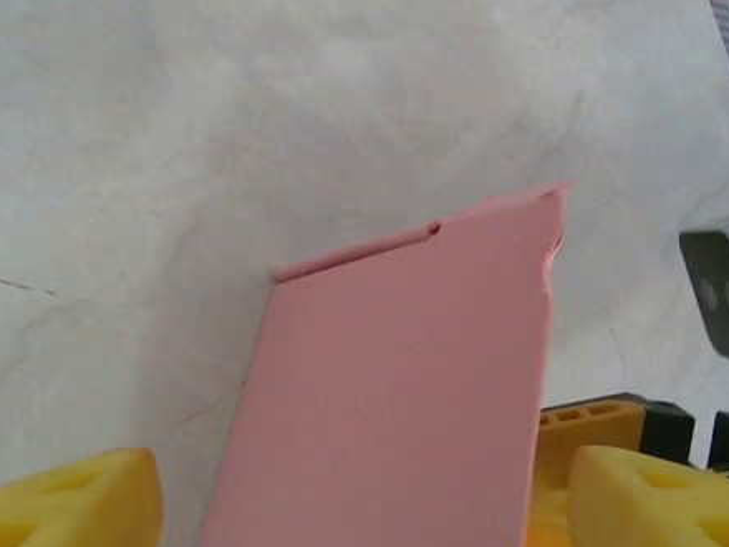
Tell me how far it is between the box at (386, 418) and the surface at (360, 123). Use centimetres. No need to be exact. Don't use digits.
Answer:
Seventeen centimetres
Tell me how far it is between the surface at (115, 262) and the surface at (559, 98). Use centimetres. No need to be exact. Don't use digits.
Answer:
Twenty-nine centimetres
Tell me how far it is between the surface at (280, 398) and the surface at (531, 83). Use centimetres. No need to be exact. Don't use digits.
Answer:
Twenty-six centimetres
Tell me how far it is between the surface at (648, 262) and the surface at (158, 347). Use centimetres. No need to be exact. Don't use digits.
Answer:
Thirty-three centimetres
How far is the surface at (648, 262) from me, looking through this camera in centimetres? No need to be exact. Don't use digits.
Answer:
Forty-three centimetres
So how far away from us is the box at (386, 418) in this picture in centimetres? No need to be exact. Don't use digits.
Answer:
Seventeen centimetres
What distance separates the surface at (158, 347) from the camera in centimetres? No need to be exact. Don't use digits.
Answer:
Twenty-four centimetres
